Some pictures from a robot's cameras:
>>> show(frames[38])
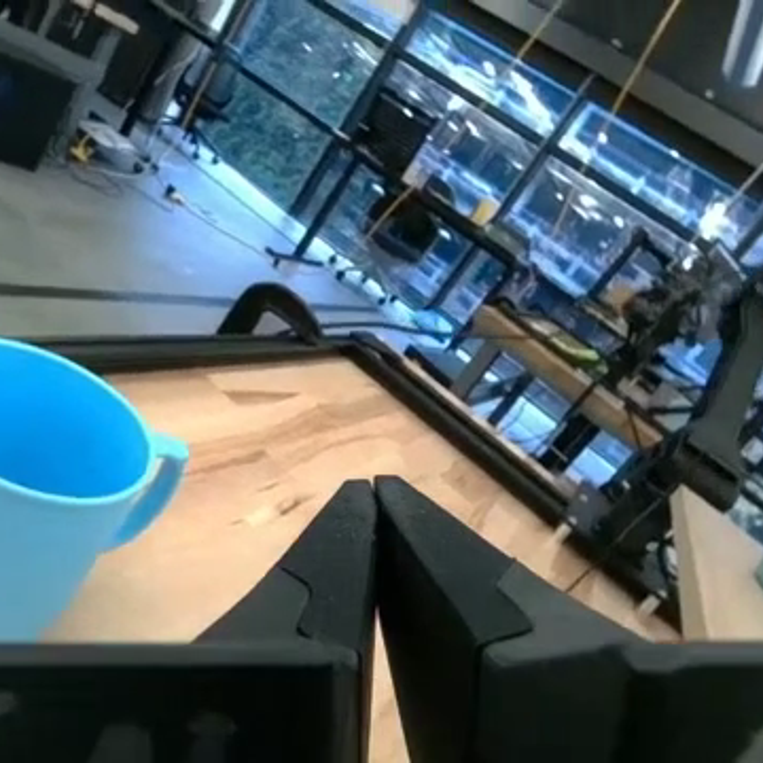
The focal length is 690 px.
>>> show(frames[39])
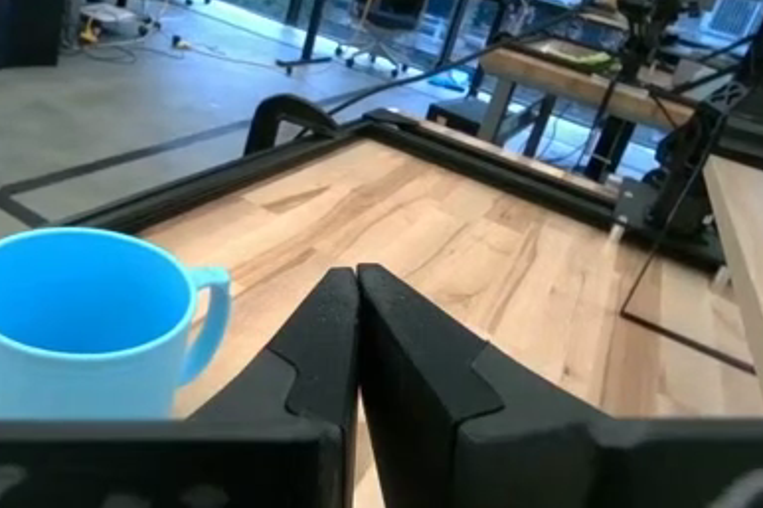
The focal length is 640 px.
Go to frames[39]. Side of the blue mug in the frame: left.
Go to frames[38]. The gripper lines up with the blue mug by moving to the left.
